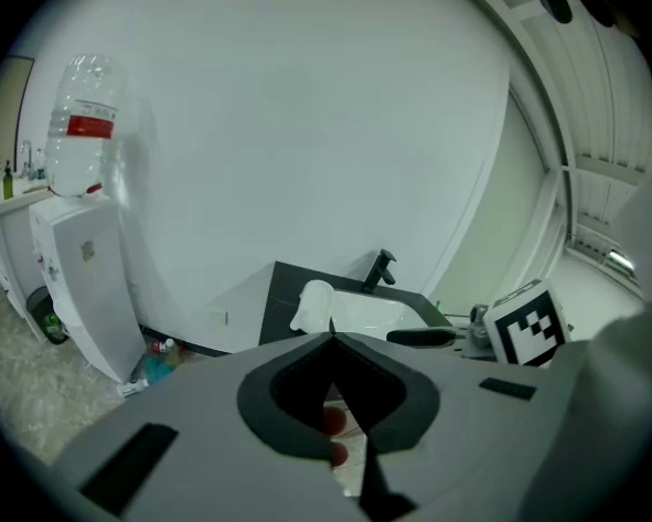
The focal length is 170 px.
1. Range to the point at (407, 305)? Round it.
68 centimeters
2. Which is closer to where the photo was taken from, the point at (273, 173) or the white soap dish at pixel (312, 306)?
The white soap dish at pixel (312, 306)
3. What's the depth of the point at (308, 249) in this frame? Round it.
61 centimeters
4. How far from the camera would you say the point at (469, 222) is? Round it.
69 centimeters
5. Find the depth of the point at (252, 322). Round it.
71 centimeters
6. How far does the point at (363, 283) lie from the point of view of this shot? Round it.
70 centimeters
